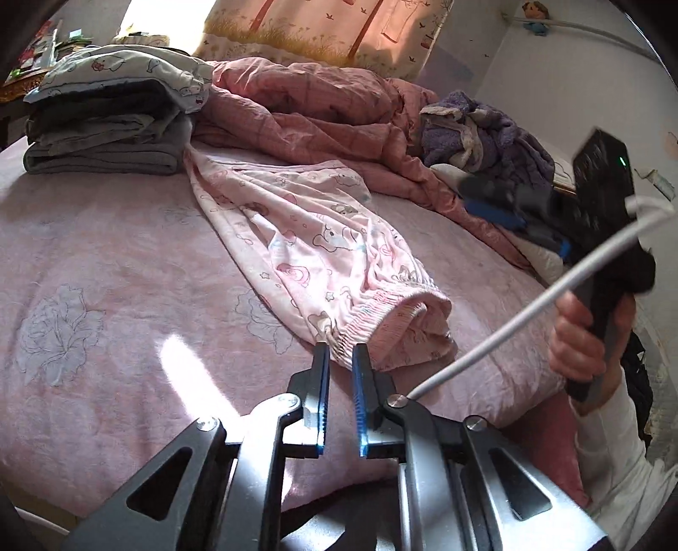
- What distance separates point (371,355) from the camera? Answer in centimetres. Roughly is fine. Tell me briefly.
- Somewhere near 15 cm.
- What distance separates the crumpled pink quilt at (330,105) from the camera? Answer in centimetres. Roughly is fine. Tell me briefly.
- Somewhere near 47 cm.
- What distance separates point (259,437) from the camera? Answer in centimetres. Roughly is fine. Tell me briefly.
- Somewhere near 6 cm.
- What distance separates point (378,232) from the camera? Answer in centimetres. Roughly is fine. Tell me briefly.
- Somewhere near 29 cm.
- What distance separates point (458,343) from the camera? Answer in centimetres. Roughly is fine. Tell me briefly.
- Somewhere near 23 cm.
- What distance separates point (473,198) from the camera? Answer in centimetres. Roughly is fine. Tell me briefly.
- Somewhere near 21 cm.
- What's the depth of point (408,122) in this frame? Answer in centimetres. Roughly is fine. Tell me briefly.
- 68 cm, roughly.
